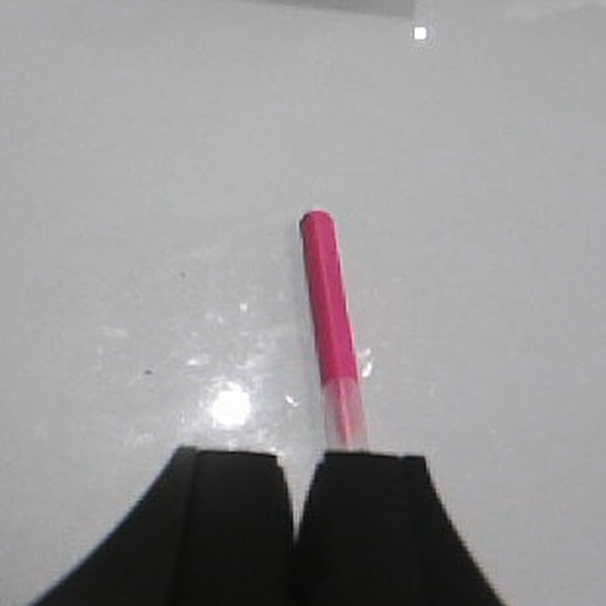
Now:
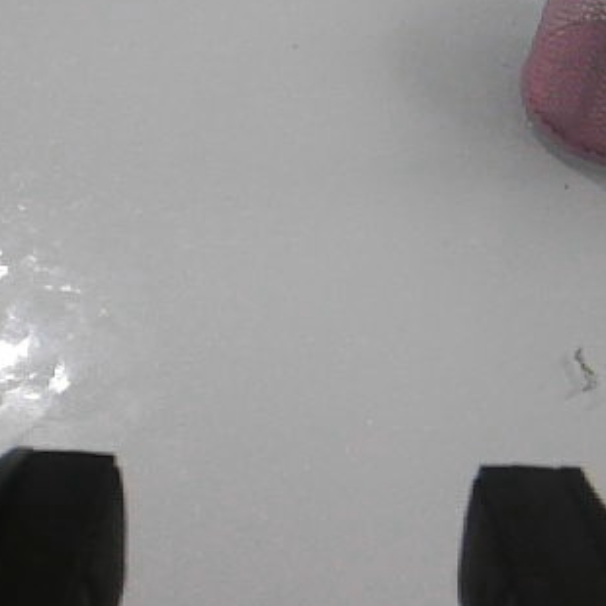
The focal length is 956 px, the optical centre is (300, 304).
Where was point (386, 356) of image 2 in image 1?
out of view
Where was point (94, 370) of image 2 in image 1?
[487, 427]
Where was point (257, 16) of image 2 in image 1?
out of view
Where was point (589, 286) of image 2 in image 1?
out of view
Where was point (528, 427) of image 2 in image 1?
out of view
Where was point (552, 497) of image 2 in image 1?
on the gripper
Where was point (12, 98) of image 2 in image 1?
[462, 189]
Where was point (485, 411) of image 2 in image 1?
out of view
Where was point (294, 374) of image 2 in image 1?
out of view
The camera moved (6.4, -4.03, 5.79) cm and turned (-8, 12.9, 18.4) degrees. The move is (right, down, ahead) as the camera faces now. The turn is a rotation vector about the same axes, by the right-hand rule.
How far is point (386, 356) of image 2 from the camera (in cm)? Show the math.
Same point in image 1: out of view, so can't triangulate
Depth by eye ≈ 34.3 cm
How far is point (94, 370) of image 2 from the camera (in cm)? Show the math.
Same point in image 1: (487, 427)
Lens distortion: small
Corrected for the turn = (487, 427) rotated by (8, -12.9, -18.4) degrees = (280, 264)
Disparity in x = 280 - 94 = 186 px
Pixels from centre = 280 - 300 = -20 px
Depth = (focal length · move right - pixels from centre · move ahead) / disparity = (956 · 6.4 - (-20) · 5.79) / 186 = (6118.4 - (-115.8)) / 186 = 6234.2 / 186 = 33.5 cm
